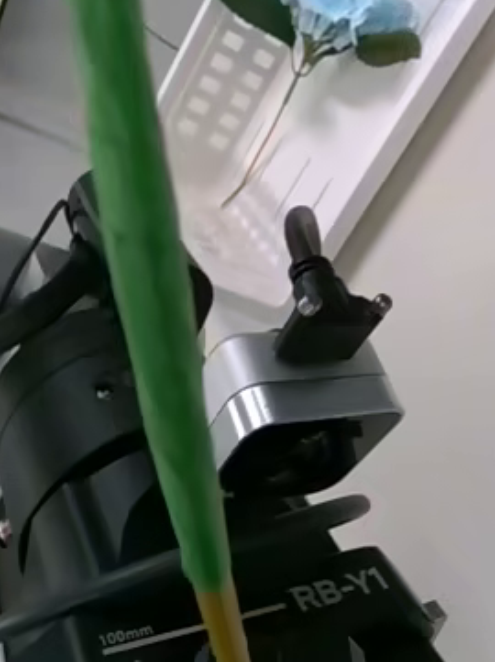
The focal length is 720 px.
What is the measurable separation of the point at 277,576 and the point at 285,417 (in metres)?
0.066

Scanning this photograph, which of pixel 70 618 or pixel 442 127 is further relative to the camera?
pixel 442 127

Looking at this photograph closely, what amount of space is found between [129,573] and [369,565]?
0.227ft

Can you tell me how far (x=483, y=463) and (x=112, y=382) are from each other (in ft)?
1.044

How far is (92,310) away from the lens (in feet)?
0.882

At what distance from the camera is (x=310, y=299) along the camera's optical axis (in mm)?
144

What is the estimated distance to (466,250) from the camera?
0.521m

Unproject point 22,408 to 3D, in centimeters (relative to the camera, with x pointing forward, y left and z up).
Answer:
(23.8, 7.3, -2.5)

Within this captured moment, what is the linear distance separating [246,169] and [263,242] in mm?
105

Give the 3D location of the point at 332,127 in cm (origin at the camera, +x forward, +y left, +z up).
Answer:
(66.9, -8.0, 19.2)

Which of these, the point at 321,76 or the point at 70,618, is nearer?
the point at 70,618

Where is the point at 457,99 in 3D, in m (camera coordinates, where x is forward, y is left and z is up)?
(0.560, -0.167, 0.184)

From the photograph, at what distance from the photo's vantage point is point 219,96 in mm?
765

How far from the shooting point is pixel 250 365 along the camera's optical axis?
147mm

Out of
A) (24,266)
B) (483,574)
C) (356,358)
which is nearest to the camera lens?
(356,358)

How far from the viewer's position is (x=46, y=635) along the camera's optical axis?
16.7 centimetres

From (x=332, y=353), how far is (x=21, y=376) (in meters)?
0.135

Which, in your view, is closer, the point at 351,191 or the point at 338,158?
the point at 351,191

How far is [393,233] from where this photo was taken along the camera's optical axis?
0.584 metres

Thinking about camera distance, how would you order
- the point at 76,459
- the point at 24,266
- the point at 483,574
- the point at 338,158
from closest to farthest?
the point at 76,459, the point at 24,266, the point at 483,574, the point at 338,158

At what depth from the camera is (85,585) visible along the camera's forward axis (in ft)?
0.563

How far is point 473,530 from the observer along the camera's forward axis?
1.529 feet

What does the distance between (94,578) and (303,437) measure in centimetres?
6.4
